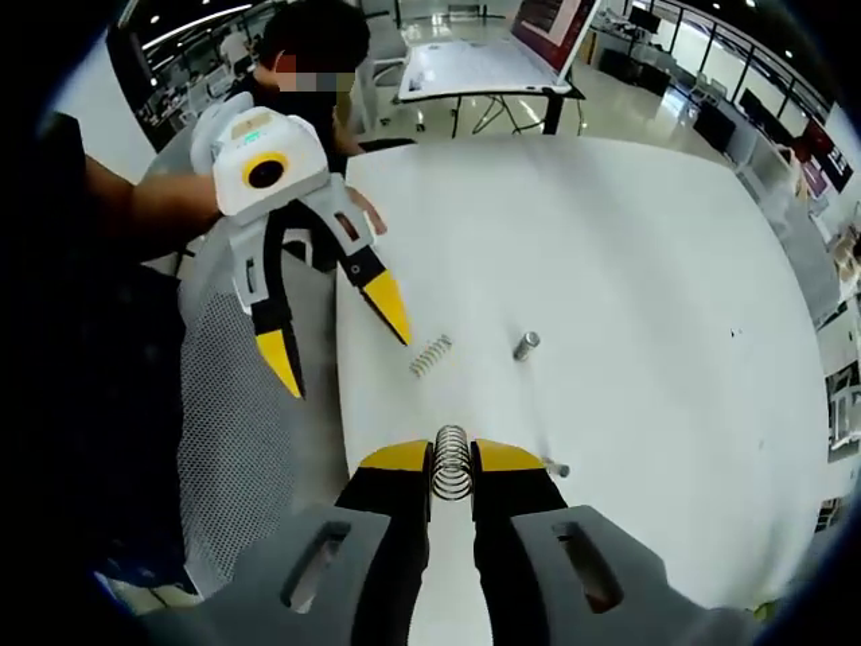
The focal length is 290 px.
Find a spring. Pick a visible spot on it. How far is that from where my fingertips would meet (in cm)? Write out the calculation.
Where the fingertips would meet: pixel (450, 448), depth: about 12.5 cm
Spring: pixel (435, 350), depth: about 30.5 cm
Forward = object depth - fingertip depth = 30.5 - 12.5 = 18.0 cm
Right of the fingertips: about -1.1 cm
Down from the fingertips: about -2.7 cm
Total distance = sqrt(forward^2 + right^2 + down^2) = sqrt(18.0^2 + (-1.1)^2 + (-2.7)^2) = 18.2 cm
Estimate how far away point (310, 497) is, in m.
0.24
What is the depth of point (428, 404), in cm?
28.2
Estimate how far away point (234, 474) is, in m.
0.18
